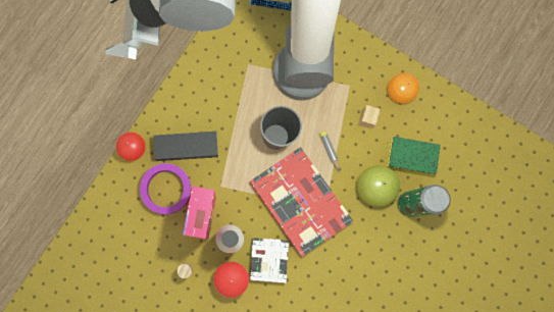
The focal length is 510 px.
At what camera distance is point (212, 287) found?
3.303 feet

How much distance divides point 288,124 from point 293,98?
6.9 centimetres

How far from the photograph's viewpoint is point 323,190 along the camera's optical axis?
3.412 ft

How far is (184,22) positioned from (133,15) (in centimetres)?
12.8

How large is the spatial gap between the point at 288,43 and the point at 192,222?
38.7cm

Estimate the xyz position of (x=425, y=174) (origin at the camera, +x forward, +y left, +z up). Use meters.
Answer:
(1.075, -0.300, -0.039)

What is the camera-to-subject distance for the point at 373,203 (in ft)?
3.335

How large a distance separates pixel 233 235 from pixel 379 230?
34.2cm

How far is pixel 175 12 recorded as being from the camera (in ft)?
2.002

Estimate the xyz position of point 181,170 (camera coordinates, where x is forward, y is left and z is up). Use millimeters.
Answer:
(1015, 195, -30)

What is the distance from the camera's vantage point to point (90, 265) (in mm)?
988

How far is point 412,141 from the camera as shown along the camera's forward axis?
1.057m

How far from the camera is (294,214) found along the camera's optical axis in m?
1.025

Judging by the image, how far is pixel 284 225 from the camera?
102.0cm
